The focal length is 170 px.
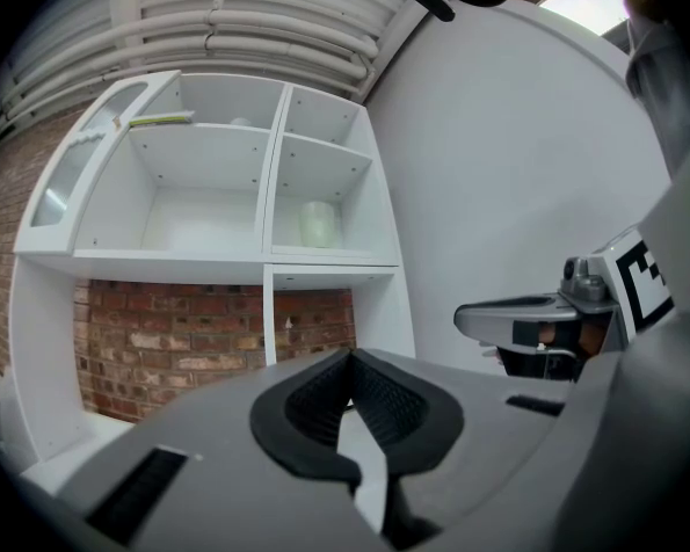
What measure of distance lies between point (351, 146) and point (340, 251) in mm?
489

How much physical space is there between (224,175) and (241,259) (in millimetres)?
369

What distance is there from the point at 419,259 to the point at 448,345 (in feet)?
1.217

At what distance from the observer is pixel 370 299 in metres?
0.473

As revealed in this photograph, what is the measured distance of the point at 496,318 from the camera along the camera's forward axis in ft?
0.345

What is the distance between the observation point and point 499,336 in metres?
0.105

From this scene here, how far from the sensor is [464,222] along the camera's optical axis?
0.520 metres

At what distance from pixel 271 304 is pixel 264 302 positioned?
0.012 meters

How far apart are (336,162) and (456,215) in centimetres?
45.3

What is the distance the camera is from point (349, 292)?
668mm

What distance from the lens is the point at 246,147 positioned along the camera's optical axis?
1.125ft

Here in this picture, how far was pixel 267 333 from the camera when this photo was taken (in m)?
0.255

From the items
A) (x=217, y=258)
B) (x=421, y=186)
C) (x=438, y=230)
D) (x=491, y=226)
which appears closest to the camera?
(x=217, y=258)

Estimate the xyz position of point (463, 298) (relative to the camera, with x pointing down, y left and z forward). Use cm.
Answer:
(8.3, -41.1, 53.9)

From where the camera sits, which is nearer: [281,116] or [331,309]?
[281,116]

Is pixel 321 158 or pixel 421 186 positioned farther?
pixel 421 186

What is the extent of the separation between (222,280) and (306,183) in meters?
0.379

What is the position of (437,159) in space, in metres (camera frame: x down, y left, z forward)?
(-0.482, -0.384, 0.585)

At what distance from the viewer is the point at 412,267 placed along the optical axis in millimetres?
763

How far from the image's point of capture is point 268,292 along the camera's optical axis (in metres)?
0.268

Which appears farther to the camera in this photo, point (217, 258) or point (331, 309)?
point (331, 309)

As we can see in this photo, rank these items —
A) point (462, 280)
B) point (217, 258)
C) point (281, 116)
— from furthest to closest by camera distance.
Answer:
point (462, 280)
point (281, 116)
point (217, 258)

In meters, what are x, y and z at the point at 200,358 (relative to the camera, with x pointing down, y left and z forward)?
(0.253, 0.434, 0.417)
